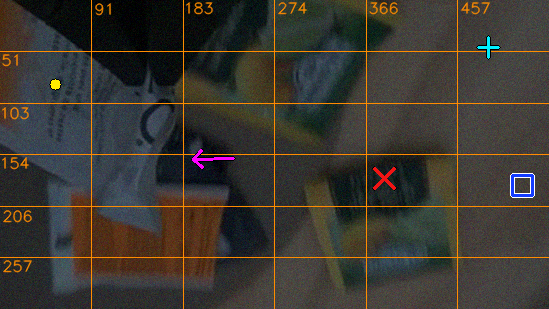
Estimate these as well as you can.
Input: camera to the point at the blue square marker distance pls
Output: 25.9 cm
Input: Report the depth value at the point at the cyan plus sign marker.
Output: 21.8 cm
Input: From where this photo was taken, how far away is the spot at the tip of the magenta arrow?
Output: 23.3 cm
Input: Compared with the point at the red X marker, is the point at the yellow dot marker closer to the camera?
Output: yep
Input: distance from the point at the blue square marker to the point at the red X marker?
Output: 6.5 cm
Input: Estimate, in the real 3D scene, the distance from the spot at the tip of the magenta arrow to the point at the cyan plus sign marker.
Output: 12.8 cm
